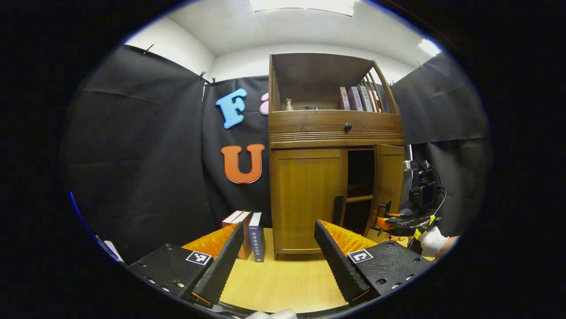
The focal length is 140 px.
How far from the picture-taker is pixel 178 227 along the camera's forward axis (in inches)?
25.82

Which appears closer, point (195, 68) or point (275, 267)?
point (275, 267)

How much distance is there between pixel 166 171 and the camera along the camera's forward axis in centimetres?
66.3

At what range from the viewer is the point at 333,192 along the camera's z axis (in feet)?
1.62

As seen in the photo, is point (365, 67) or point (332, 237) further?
point (365, 67)

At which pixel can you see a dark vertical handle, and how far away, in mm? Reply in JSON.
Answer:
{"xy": [338, 209], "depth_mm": 470}

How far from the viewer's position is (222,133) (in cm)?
103.6

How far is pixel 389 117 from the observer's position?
443 mm

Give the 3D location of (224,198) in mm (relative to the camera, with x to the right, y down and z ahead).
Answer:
(-450, 337, 1029)

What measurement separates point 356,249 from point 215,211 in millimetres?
1180

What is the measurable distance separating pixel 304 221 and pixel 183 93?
122.0cm

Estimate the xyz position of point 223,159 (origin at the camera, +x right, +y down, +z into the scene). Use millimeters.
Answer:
(-440, -18, 1031)

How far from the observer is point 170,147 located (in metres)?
0.71

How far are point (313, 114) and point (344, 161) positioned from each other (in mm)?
225

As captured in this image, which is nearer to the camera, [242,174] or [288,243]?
[288,243]

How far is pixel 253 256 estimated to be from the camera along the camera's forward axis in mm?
588

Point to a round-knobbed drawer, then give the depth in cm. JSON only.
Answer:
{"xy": [348, 126], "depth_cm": 46.0}

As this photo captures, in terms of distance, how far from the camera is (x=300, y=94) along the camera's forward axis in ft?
3.01

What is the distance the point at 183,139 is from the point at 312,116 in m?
0.85
